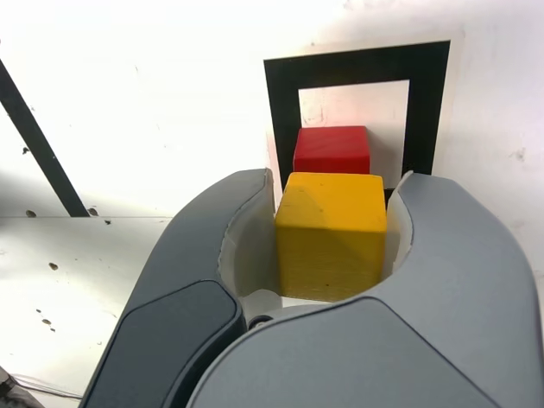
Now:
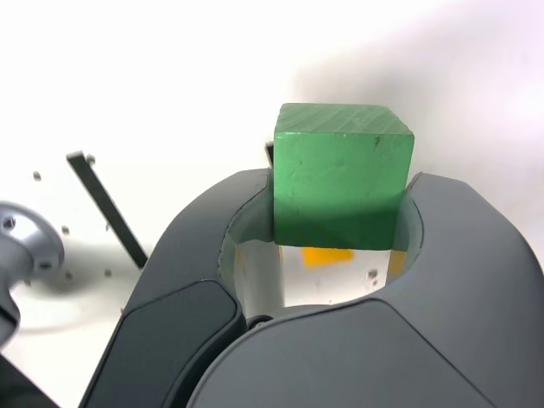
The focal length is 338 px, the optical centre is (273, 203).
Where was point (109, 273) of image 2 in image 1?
[32, 214]
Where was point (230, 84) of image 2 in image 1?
out of view
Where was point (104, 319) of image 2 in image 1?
[30, 271]
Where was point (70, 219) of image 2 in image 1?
out of view
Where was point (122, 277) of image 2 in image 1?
[49, 223]
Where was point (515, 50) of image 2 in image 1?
out of view
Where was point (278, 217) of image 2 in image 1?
moved
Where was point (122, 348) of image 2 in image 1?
on the gripper
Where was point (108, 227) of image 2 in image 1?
[26, 152]
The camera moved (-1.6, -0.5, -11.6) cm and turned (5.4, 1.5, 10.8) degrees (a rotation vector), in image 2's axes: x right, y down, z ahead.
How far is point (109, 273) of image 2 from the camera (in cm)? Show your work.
Same point in image 1: (32, 214)
Lens distortion: small
Corrected for the turn = (32, 214) rotated by (-5.4, -1.5, -10.8) degrees = (25, 294)
Parallax in x = 25 - 109 = -84 px
Pixels from centre = 25 - 273 = -248 px
Depth = (focal length · move right - pixels from centre · move ahead) / parallax = (338 · (-1.6) - (-248) · (-11.6)) / (-84) = (-540.8 - 2876.8) / (-84) = -3417.6 / (-84) = 40.7 cm
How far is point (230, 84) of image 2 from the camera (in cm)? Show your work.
Same point in image 1: out of view, so can't triangulate
Depth ≈ 28.4 cm
